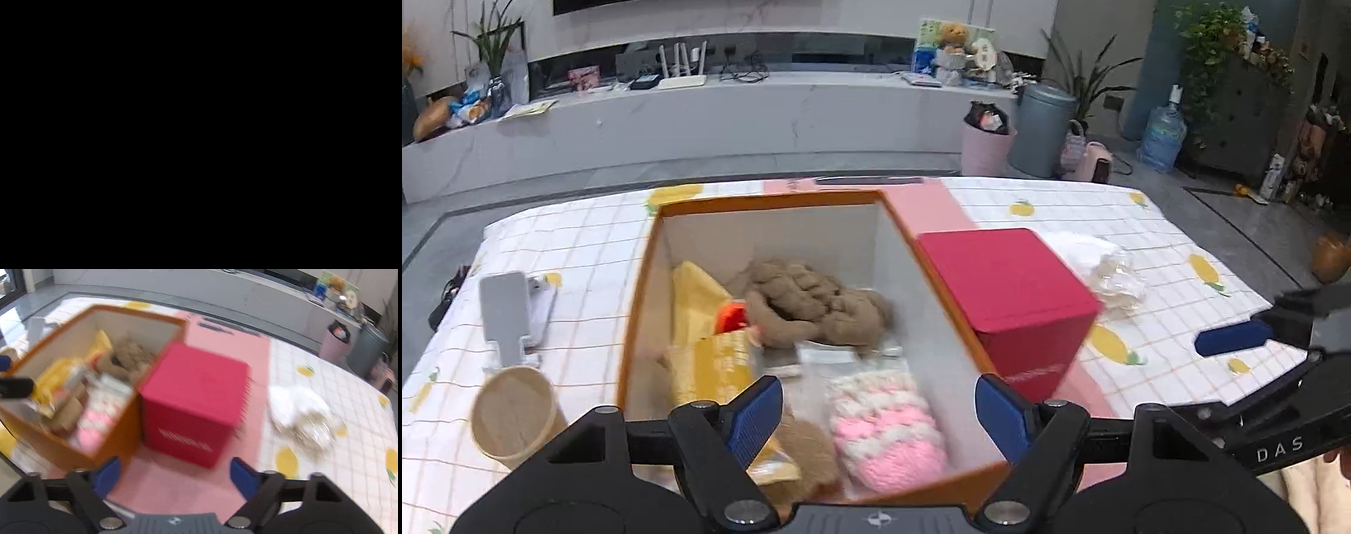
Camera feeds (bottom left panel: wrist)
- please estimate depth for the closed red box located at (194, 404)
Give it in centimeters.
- It's roughly 24 centimeters from the lens.
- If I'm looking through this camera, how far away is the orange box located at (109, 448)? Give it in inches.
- Close to 9 inches.
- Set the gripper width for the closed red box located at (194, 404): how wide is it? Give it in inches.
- Approximately 5 inches.
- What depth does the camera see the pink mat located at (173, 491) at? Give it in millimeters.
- The camera is 289 millimeters from the pink mat located at (173, 491).
